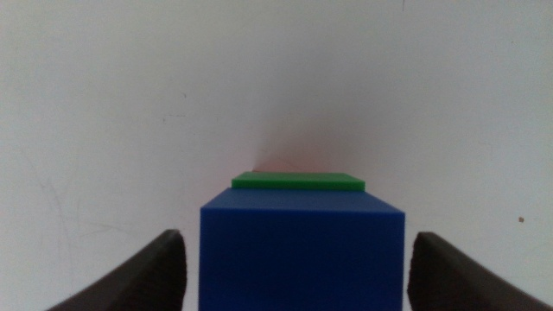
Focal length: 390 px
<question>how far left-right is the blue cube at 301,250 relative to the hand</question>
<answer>Right: 0.1cm.</answer>
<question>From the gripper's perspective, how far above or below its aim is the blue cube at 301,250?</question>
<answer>Up: 0.2cm.</answer>
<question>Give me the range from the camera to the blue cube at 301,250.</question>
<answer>11.9cm.</answer>
